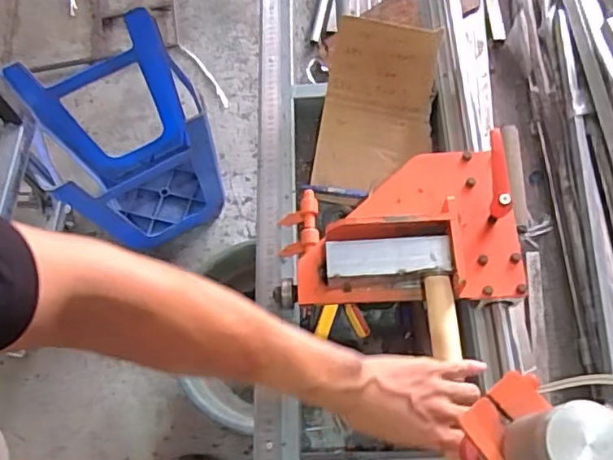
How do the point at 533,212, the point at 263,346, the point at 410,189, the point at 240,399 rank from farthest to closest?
the point at 533,212 > the point at 240,399 > the point at 410,189 > the point at 263,346

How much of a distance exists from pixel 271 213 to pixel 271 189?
0.031 meters

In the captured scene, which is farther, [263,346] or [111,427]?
[111,427]

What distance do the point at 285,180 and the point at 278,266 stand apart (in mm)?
118

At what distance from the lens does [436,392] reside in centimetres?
49.8

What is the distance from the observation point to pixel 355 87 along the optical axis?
78.0 cm

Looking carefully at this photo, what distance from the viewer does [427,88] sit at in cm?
78.1

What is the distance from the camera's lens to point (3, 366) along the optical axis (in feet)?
4.487

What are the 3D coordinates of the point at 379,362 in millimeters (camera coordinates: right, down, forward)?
(66, 120, 514)

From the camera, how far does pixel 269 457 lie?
60.8 centimetres

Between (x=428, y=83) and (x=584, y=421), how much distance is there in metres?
0.603

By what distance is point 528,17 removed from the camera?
161.7cm

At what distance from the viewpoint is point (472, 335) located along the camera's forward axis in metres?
0.664

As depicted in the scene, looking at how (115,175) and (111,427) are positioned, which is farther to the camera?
(115,175)

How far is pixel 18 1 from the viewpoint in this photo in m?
1.837

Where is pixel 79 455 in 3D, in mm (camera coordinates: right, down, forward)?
(-508, 504, 1270)

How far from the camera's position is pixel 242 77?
66.01 inches

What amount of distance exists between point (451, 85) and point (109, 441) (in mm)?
1051

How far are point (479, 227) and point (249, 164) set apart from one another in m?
0.968

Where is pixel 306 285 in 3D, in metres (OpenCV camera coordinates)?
(0.000, 0.062, 0.630)

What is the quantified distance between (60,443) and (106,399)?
0.460ft

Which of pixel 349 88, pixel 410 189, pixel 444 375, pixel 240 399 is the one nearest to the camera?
pixel 444 375

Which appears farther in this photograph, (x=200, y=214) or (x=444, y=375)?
(x=200, y=214)
